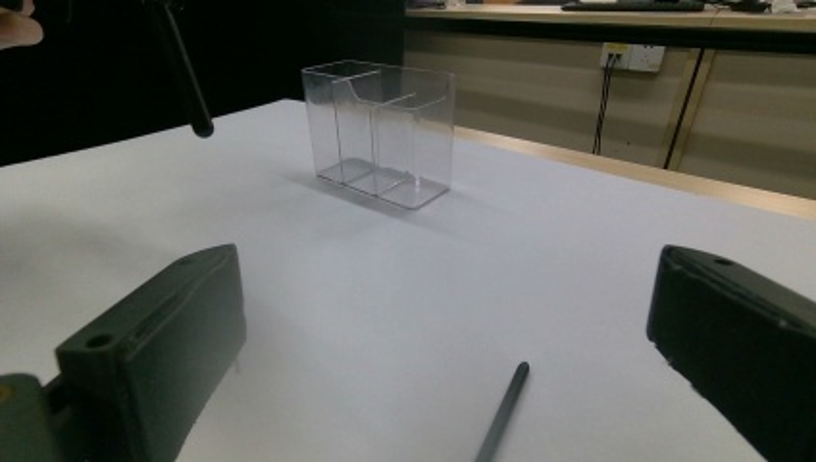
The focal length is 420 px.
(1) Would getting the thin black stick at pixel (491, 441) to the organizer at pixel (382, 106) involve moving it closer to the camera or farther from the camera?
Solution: Farther
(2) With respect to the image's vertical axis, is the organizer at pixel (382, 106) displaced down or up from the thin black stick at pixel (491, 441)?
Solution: Up
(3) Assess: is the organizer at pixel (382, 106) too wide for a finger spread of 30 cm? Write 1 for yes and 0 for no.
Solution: 0
